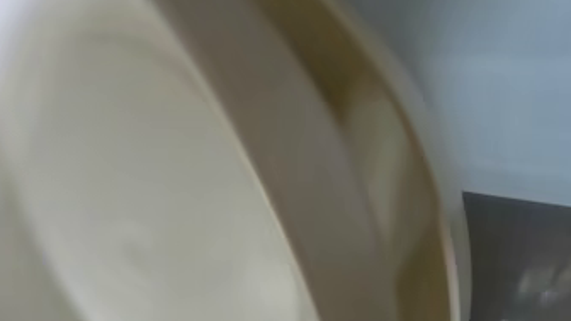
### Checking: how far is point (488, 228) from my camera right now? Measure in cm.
~16.9 centimeters

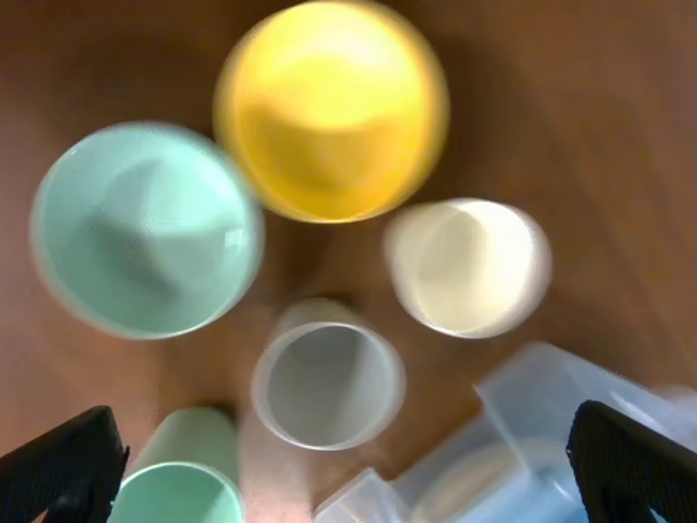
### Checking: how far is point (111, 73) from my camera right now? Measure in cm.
~28.3 centimeters

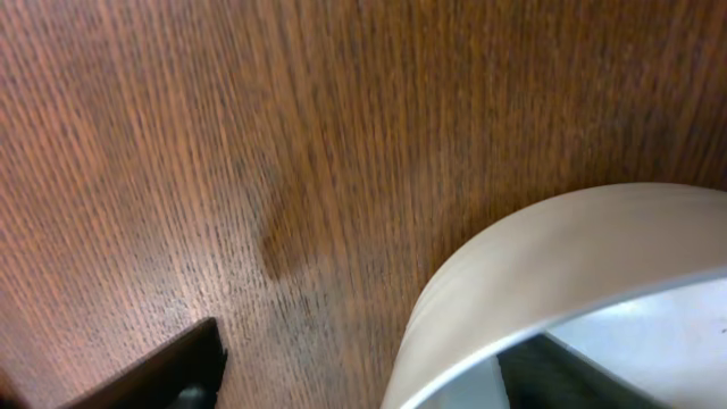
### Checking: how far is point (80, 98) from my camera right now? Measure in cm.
~8.8 centimeters

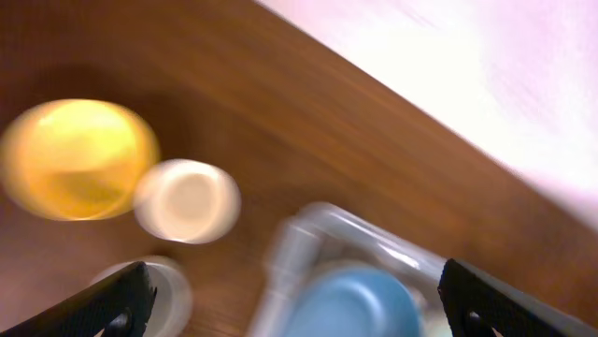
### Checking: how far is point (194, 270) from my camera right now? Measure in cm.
~36.1 centimeters

